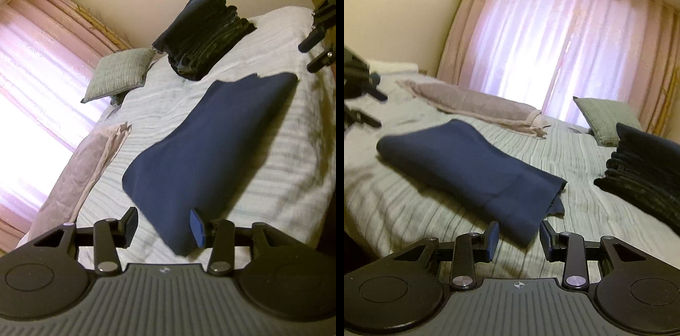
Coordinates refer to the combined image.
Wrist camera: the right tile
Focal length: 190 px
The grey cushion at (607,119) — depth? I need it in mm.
834 millimeters
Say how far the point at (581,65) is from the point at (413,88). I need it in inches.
57.0 inches
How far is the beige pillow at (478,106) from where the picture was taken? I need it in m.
0.776 meters
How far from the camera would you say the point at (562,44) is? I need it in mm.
1432 millimeters
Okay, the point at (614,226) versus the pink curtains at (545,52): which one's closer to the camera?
the point at (614,226)
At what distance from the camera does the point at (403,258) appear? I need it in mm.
65 millimeters
